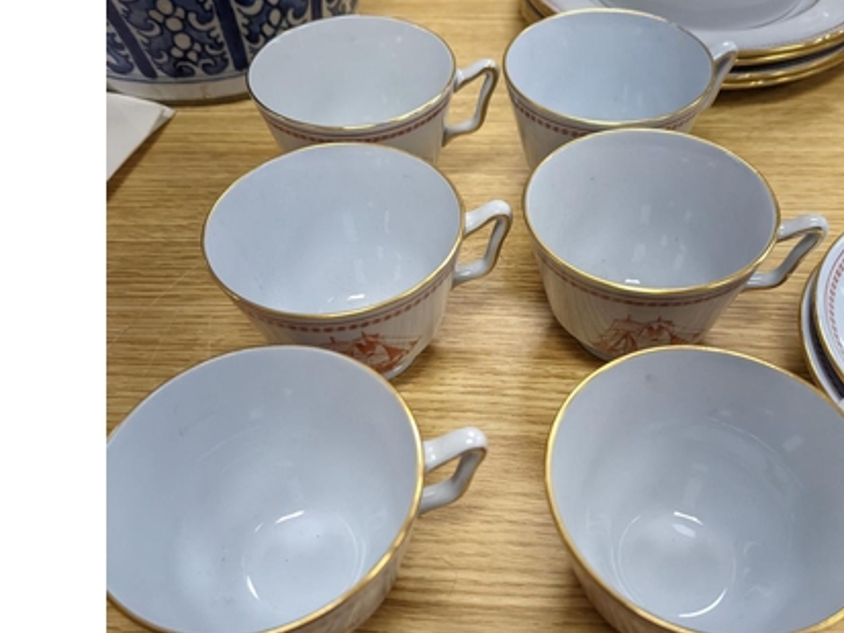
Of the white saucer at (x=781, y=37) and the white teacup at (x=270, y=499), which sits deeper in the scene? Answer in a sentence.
The white saucer is further away.
